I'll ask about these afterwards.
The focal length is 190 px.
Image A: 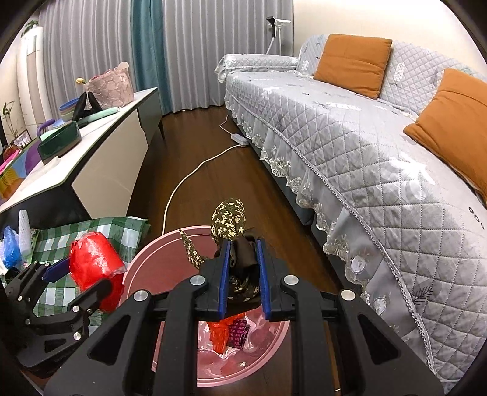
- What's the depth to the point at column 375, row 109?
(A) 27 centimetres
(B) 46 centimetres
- B
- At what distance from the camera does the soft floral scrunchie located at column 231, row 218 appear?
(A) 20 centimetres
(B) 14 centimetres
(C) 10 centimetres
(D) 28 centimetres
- B
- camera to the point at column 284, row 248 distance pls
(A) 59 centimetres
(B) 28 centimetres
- A
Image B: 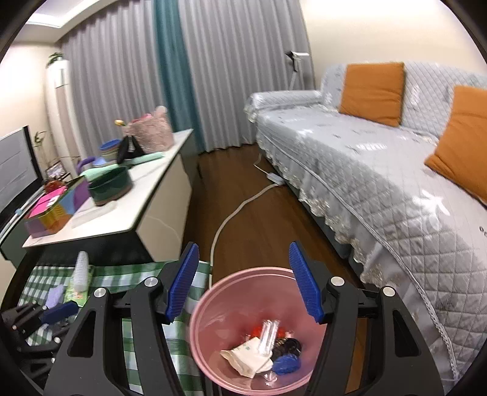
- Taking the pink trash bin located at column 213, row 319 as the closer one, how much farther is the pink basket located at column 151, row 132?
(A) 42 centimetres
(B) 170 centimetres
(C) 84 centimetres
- A
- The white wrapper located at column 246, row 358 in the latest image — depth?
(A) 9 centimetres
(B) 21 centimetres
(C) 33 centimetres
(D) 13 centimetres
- C
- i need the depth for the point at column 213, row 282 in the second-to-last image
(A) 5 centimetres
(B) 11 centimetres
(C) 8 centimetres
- C
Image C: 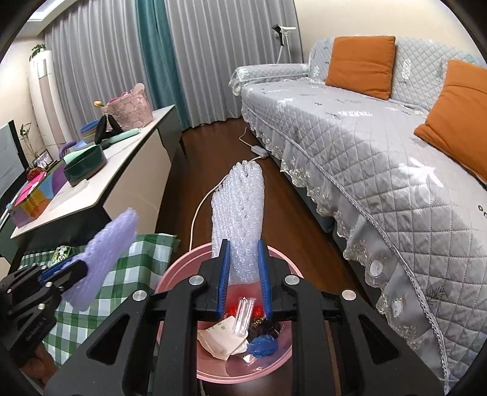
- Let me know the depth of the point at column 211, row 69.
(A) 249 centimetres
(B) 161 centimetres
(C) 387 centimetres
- B
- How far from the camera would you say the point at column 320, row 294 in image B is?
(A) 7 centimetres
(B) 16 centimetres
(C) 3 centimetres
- A
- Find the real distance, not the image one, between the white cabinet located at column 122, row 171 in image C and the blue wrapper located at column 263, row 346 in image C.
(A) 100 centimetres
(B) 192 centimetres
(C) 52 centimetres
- C
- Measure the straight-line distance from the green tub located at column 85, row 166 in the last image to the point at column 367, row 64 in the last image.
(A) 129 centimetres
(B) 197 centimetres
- A
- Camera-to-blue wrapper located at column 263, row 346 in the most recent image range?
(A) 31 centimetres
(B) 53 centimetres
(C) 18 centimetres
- A
